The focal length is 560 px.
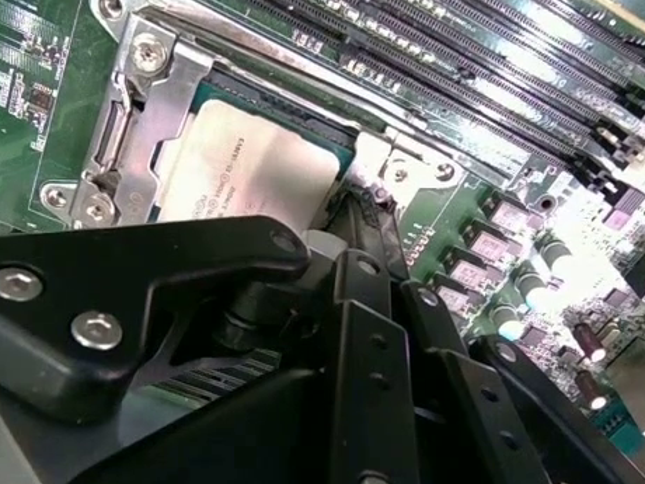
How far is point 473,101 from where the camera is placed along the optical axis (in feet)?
0.475

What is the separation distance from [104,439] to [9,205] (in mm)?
114

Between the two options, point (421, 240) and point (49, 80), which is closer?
point (49, 80)

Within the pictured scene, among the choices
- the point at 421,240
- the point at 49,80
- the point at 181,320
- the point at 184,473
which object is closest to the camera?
the point at 184,473

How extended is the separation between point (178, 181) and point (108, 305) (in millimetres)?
76

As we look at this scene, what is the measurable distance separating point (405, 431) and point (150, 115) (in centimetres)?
10.3

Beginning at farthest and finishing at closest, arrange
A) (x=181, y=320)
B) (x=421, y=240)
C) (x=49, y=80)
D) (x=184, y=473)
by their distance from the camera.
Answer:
(x=421, y=240) > (x=49, y=80) > (x=181, y=320) > (x=184, y=473)

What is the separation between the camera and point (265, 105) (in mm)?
141

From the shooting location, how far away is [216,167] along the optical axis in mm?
147

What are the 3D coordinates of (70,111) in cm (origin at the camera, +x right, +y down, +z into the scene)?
(-6.7, -3.4, 14.7)

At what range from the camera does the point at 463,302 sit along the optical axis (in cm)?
17.0

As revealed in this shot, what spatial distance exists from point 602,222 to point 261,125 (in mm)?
103

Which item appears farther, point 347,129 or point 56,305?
point 347,129

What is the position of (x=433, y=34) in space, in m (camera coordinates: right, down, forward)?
(0.027, -0.050, 0.136)

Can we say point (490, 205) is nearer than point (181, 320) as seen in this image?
No

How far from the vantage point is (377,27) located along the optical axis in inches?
5.33

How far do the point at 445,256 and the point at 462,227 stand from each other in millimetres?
10

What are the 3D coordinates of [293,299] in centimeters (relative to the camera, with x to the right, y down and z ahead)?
(-0.6, 1.2, 11.2)

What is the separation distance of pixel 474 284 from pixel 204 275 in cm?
9.7

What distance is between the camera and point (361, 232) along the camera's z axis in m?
0.146

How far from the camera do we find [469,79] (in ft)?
0.466

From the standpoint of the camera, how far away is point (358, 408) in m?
0.076

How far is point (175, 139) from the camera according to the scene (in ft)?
0.471
